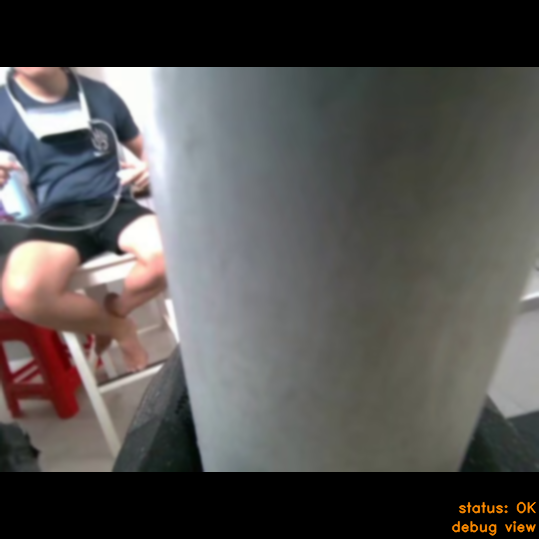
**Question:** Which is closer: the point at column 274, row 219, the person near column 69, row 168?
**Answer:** point at column 274, row 219

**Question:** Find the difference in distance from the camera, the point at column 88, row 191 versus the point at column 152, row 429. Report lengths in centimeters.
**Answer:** 98.4

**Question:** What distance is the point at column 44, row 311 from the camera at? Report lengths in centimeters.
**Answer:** 86.3

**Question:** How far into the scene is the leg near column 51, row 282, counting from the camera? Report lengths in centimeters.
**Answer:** 86.2

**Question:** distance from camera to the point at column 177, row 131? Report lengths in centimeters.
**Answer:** 4.6

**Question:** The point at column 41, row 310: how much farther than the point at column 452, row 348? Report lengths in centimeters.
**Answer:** 80.3

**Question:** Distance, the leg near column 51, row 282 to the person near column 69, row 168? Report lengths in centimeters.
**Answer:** 37.9

